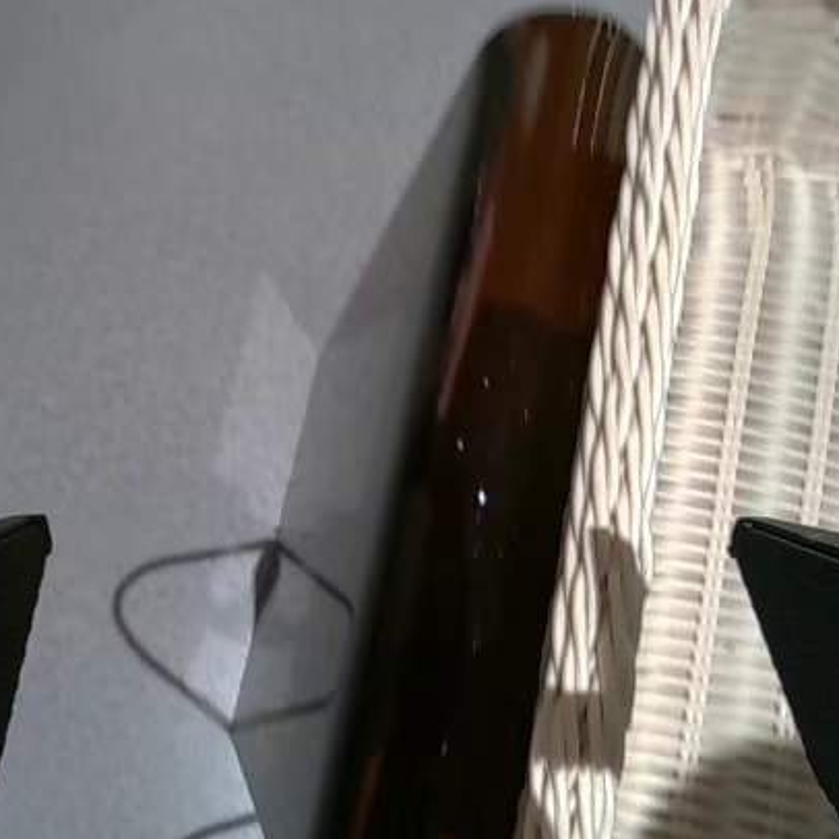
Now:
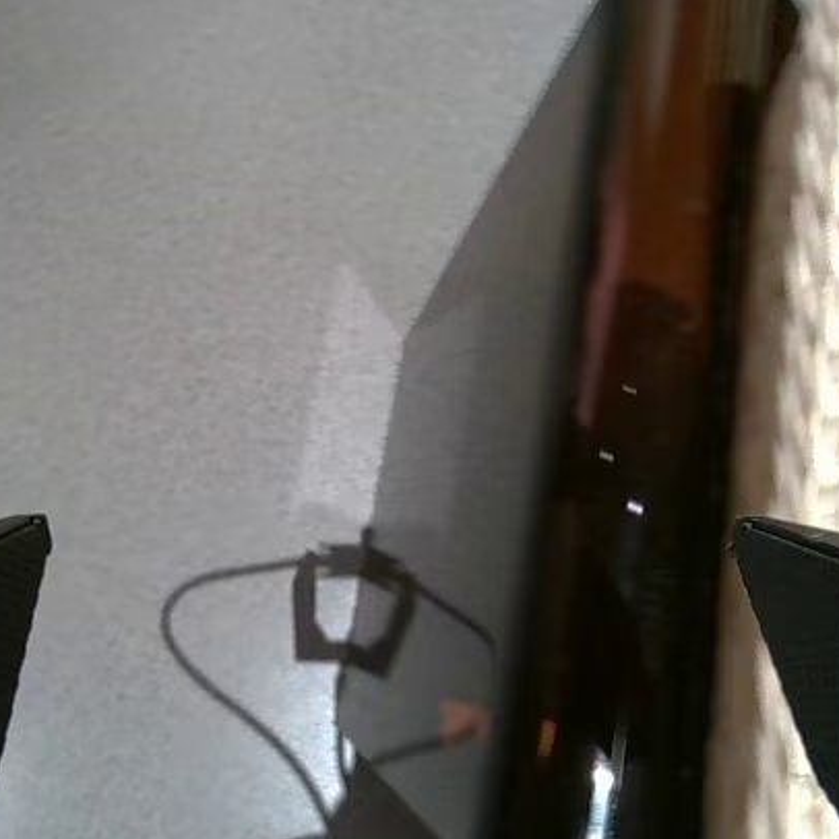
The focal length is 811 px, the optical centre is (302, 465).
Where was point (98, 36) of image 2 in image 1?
[30, 25]
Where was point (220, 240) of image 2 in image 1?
[142, 244]
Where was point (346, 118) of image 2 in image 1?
[275, 128]
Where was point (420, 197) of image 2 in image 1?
[344, 212]
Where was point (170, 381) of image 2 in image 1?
[85, 383]
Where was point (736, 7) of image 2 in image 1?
[589, 85]
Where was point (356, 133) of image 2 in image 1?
[284, 143]
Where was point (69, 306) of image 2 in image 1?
out of view
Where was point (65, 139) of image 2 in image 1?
out of view
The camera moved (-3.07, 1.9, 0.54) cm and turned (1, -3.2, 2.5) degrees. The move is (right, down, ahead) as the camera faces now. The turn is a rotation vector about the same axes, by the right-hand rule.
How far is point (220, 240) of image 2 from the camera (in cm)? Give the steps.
Same point in image 1: (142, 244)
Lens distortion: small
With the camera's turn undone = (142, 244) rotated by (-1, 3.2, -2.5) degrees = (180, 267)
Parallax in x = 180 - 220 = -40 px
Pixels from centre = 180 - 302 = -122 px
Depth = (focal length * move right - pixels from centre * move ahead) / parallax = (811 * (-3.07) - (-122) * 0.54) / (-40) = (-2489.77 - (-65.88)) / (-40) = -2423.89 / (-40) = 60.6 cm
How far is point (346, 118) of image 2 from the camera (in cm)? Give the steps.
Same point in image 1: (275, 128)
Lens distortion: small
With the camera's turn undone = (275, 128) rotated by (-1, 3.2, -2.5) degrees = (306, 145)
Parallax in x = 306 - 346 = -40 px
Pixels from centre = 306 - 302 = 4 px
Depth = (focal length * move right - pixels from centre * move ahead) / parallax = (811 * (-3.07) - 4 * 0.54) / (-40) = (-2489.77 - 2.16) / (-40) = -2491.93 / (-40) = 62.3 cm
